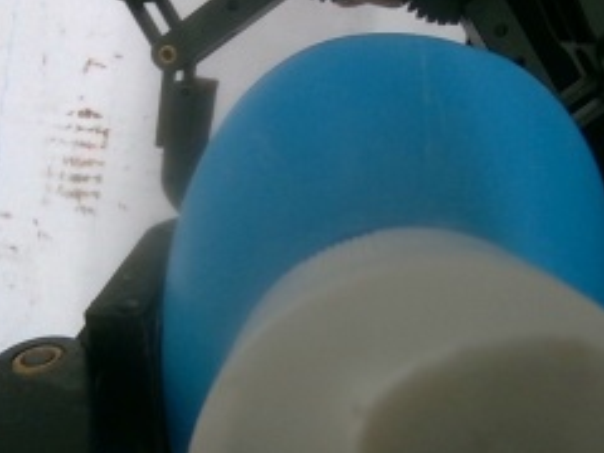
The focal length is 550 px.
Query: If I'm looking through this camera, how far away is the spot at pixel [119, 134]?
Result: 14.7 in
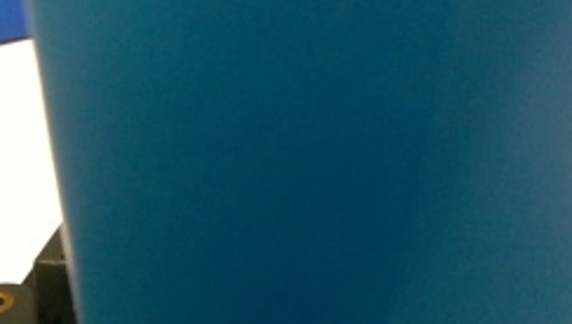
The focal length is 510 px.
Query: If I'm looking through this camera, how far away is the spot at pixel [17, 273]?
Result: 5.5 in
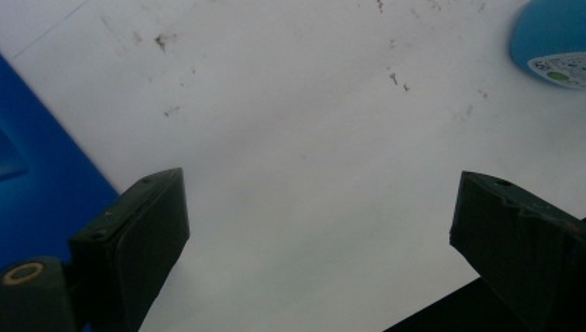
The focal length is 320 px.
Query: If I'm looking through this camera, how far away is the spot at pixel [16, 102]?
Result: 6.8 in
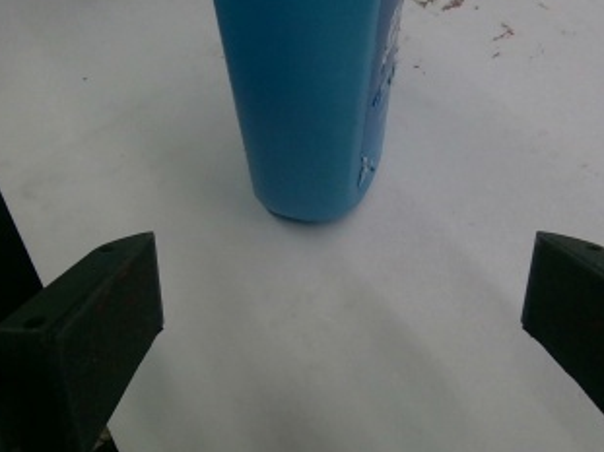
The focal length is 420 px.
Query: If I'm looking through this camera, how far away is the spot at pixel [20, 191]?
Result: 6.9 in
